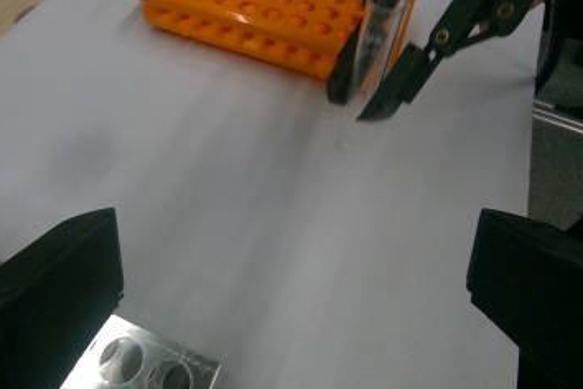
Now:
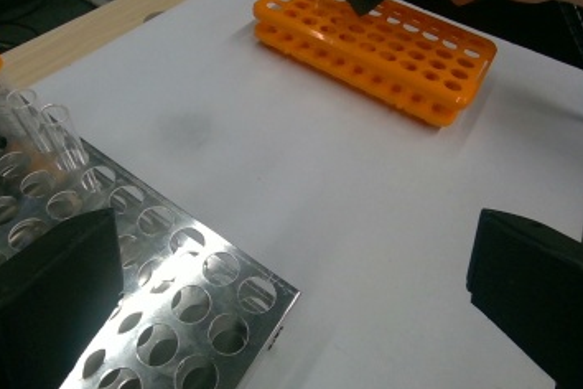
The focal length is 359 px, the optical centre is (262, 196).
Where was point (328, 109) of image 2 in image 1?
[244, 94]
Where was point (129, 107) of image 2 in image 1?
[11, 143]
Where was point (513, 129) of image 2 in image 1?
[447, 75]
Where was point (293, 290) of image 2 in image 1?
[213, 366]
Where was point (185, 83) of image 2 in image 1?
[73, 97]
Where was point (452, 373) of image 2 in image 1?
[413, 373]
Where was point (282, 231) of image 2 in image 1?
[212, 257]
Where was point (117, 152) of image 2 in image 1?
[6, 204]
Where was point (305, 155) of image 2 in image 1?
[226, 158]
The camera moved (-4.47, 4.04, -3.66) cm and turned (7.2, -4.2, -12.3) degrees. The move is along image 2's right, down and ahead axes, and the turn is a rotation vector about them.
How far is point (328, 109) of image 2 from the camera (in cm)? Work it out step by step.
Match in image 1: (244, 94)
Lens distortion: small
With the camera's turn undone = (244, 94) rotated by (-7.2, 4.2, 12.3) degrees = (287, 142)
Parallax in x = 287 - 328 = -41 px
Pixels from centre = 287 - 262 = 25 px
Depth = (focal length * move right - pixels from centre * move ahead) / parallax = (359 * (-4.47) - 25 * (-3.66)) / (-41) = (-1604.73 - (-91.5)) / (-41) = -1513.23 / (-41) = 36.9 cm
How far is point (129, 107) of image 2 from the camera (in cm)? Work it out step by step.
Match in image 1: (11, 143)
Lens distortion: small
With the camera's turn undone = (11, 143) rotated by (-7.2, 4.2, 12.3) degrees = (63, 143)
Parallax in x = 63 - 129 = -66 px
Pixels from centre = 63 - 262 = -199 px
Depth = (focal length * move right - pixels from centre * move ahead) / parallax = (359 * (-4.47) - (-199) * (-3.66)) / (-66) = (-1604.73 - 728.34) / (-66) = -2333.07 / (-66) = 35.3 cm
